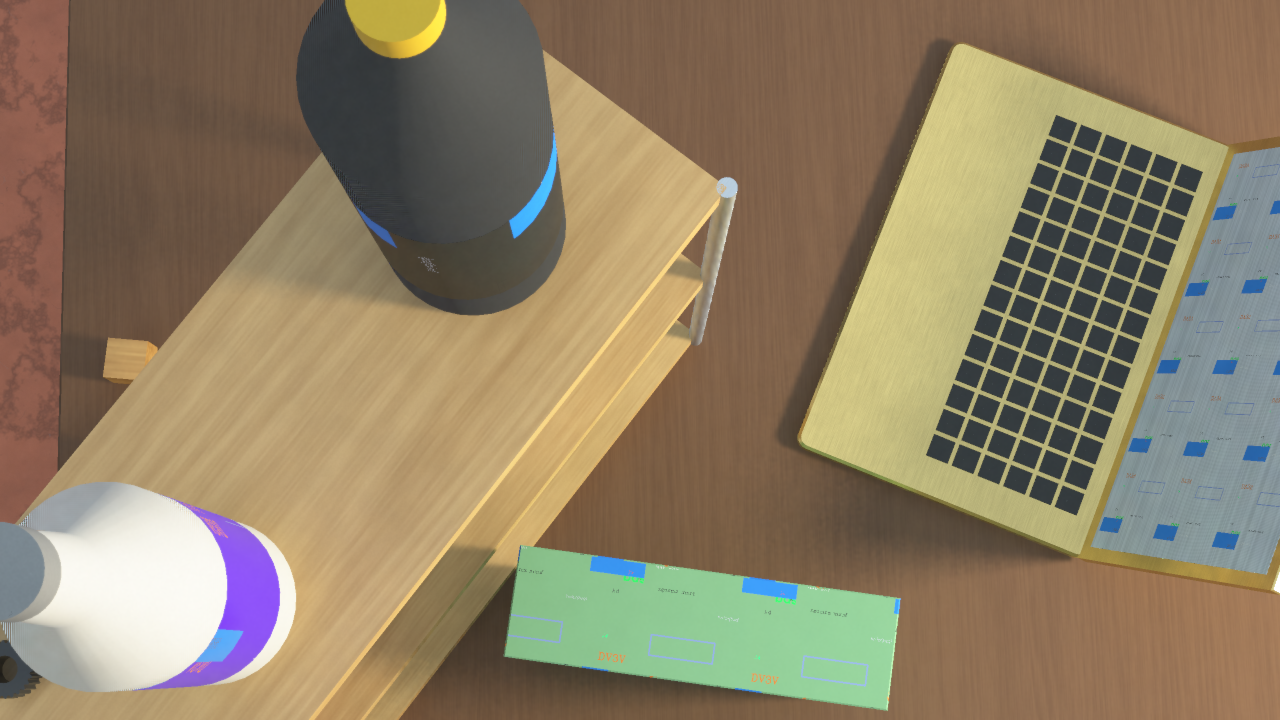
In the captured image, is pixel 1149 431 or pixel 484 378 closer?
pixel 484 378

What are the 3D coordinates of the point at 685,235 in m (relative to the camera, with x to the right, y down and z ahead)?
(0.022, -0.059, 0.888)

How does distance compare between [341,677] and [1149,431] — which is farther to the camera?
[1149,431]

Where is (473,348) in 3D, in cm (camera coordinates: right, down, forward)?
(-7.9, -0.5, 87.9)

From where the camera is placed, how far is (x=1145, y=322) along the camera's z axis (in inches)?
51.36

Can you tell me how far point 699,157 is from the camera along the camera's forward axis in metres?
1.335

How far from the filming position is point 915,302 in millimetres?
1307

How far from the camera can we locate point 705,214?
0.890 meters

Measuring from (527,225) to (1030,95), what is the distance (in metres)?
0.670

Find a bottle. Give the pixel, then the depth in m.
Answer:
(441, 142), 0.633 m

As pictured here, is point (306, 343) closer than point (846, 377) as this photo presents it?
Yes

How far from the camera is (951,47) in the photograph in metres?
1.338

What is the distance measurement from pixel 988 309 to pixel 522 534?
0.361 meters

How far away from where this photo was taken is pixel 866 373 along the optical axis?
1.299 meters

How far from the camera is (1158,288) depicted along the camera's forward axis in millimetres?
1309

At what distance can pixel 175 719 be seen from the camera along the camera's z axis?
2.792 feet

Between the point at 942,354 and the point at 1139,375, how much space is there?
138 millimetres

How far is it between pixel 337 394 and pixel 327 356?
0.019 metres
